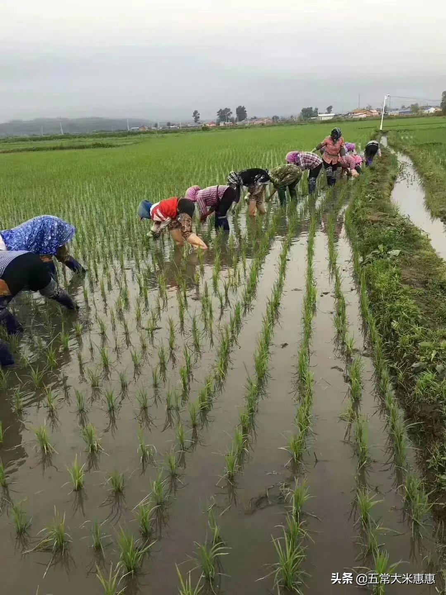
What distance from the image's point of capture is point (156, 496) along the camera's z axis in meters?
1.91

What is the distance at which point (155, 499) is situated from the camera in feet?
6.28

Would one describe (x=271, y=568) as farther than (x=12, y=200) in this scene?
No

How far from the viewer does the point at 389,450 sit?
2.15 meters

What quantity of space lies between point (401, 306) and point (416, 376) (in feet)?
2.78

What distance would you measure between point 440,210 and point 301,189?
2773mm

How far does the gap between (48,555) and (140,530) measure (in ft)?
1.23

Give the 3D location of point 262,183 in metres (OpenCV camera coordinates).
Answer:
(0.61, -1.80, 6.61)

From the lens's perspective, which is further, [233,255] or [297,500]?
[233,255]

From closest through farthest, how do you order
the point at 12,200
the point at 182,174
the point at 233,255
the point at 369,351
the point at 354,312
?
the point at 369,351
the point at 354,312
the point at 233,255
the point at 12,200
the point at 182,174

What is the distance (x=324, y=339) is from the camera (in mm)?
3209

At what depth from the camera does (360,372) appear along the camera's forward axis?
2.74 meters

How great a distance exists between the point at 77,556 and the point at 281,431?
45.1 inches

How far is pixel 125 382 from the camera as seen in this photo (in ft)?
9.18

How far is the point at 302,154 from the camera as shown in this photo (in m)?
7.76

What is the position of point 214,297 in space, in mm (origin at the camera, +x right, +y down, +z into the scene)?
(-87, 2, 4105)

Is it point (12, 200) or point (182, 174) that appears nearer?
point (12, 200)

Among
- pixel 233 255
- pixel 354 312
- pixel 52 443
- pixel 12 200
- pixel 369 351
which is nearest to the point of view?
pixel 52 443

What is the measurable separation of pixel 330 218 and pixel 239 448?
473 cm

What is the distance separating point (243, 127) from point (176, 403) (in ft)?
163

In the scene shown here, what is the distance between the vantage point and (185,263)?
5004 mm

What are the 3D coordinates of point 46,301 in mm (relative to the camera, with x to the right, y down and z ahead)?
(-1791, 40, 4258)

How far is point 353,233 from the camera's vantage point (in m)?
5.70
